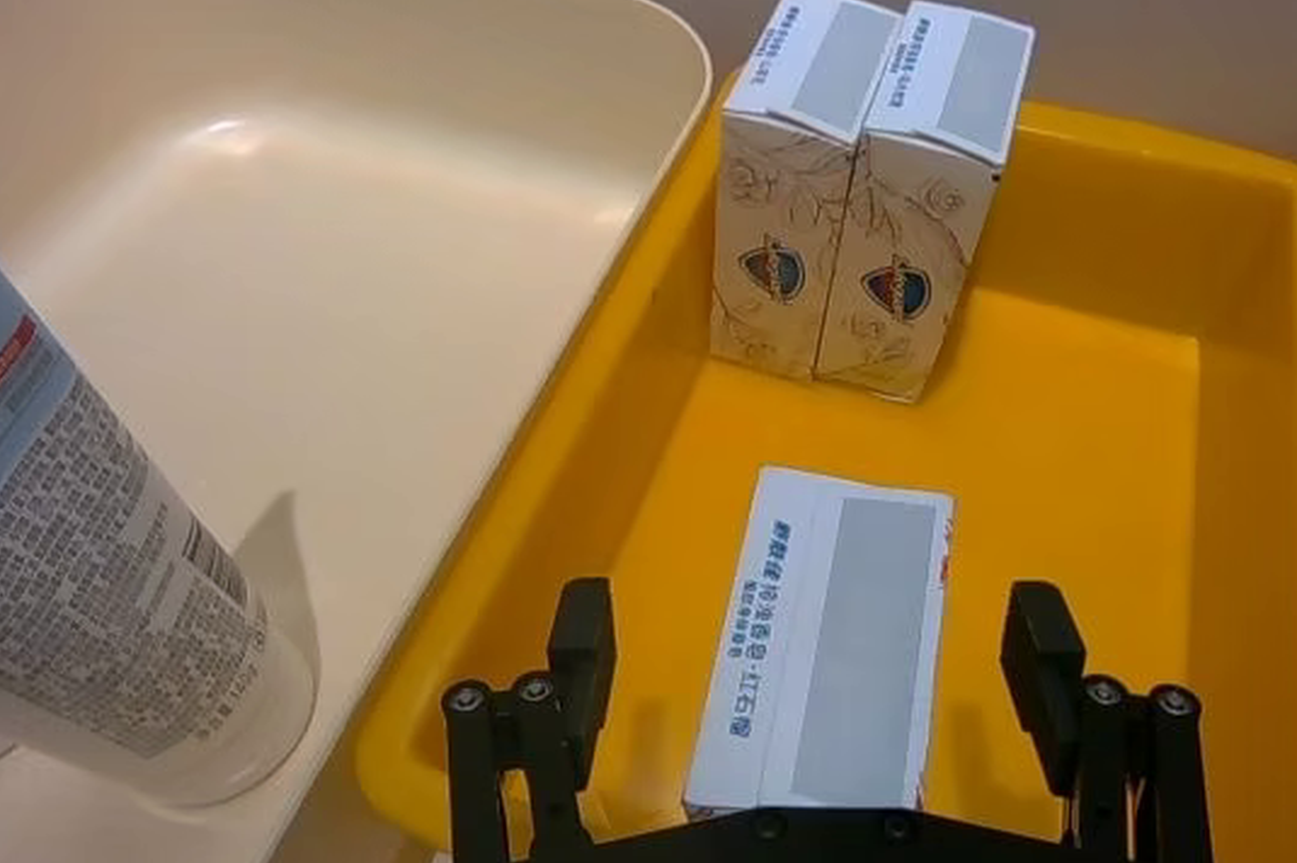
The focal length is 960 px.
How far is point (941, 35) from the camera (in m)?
0.250
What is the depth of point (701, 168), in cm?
26.9
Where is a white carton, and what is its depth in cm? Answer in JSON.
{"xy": [946, 107], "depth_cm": 23.2}
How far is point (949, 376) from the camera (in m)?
0.314
